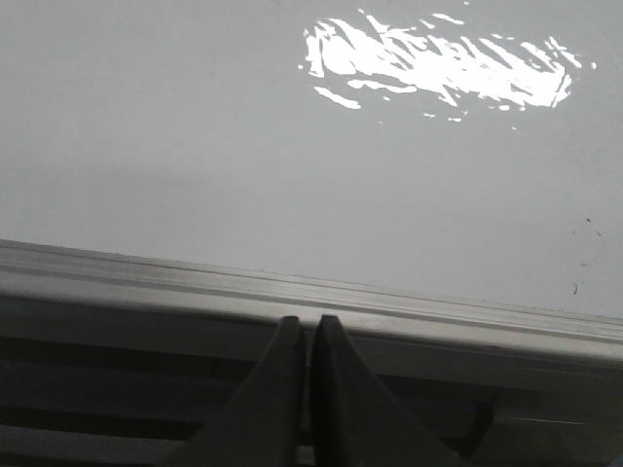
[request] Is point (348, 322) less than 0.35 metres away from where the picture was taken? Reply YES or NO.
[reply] YES
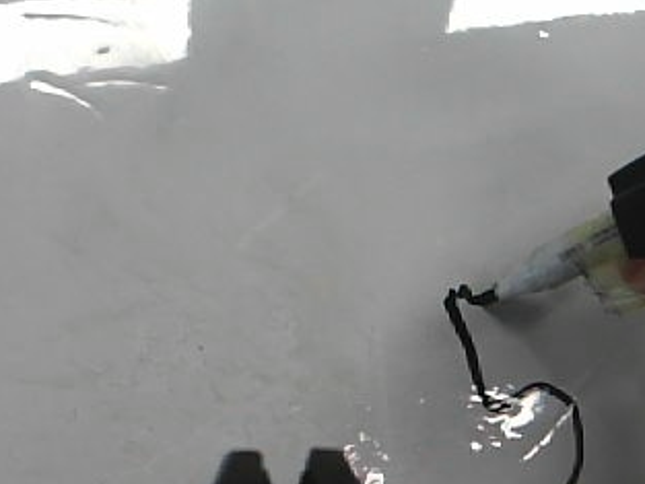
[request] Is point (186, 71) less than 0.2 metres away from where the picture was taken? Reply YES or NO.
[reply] NO
